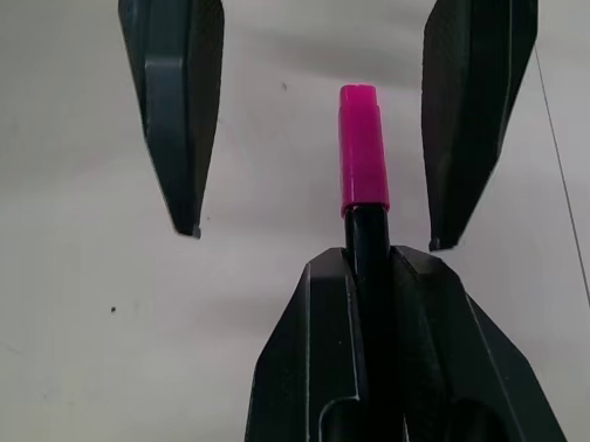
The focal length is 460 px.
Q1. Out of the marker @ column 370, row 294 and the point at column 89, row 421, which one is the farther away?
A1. the point at column 89, row 421

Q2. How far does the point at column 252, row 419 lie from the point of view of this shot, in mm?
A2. about 58 mm

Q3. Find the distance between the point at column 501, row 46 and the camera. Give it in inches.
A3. about 3.0 in

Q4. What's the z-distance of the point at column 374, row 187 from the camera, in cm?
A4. about 9.9 cm

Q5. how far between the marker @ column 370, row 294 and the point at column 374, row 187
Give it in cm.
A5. about 2.5 cm

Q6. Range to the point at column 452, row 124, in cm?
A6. about 8.2 cm

